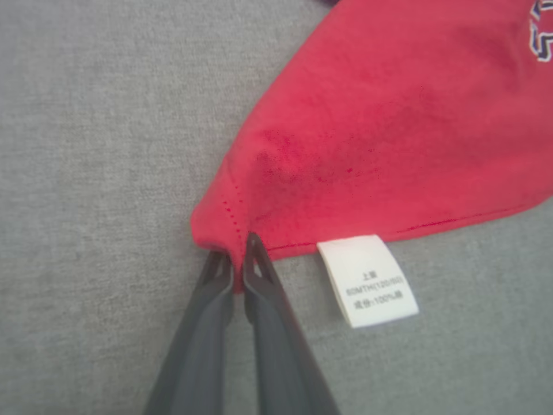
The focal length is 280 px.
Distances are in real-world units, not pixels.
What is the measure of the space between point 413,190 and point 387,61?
57mm

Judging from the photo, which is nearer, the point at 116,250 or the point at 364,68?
the point at 116,250

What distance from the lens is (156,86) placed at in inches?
4.45

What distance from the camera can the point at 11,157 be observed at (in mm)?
87

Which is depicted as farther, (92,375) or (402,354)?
(402,354)

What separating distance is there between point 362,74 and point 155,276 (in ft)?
0.376

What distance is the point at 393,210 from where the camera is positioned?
0.126 m

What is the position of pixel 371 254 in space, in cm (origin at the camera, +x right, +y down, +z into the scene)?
(3.4, 1.7, 10.9)

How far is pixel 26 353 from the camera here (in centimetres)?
7.5

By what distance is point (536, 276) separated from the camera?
0.153 meters

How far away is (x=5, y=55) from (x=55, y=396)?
12.7 cm

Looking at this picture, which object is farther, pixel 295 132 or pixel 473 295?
pixel 473 295

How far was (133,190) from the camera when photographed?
0.098 metres

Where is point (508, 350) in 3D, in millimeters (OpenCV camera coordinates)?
(104, 64, 136)

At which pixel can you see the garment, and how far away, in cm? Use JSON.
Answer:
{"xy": [393, 127], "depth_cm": 12.4}

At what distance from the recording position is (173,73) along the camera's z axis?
0.386 ft

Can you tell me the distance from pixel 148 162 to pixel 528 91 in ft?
0.644

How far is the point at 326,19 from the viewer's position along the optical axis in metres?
0.131
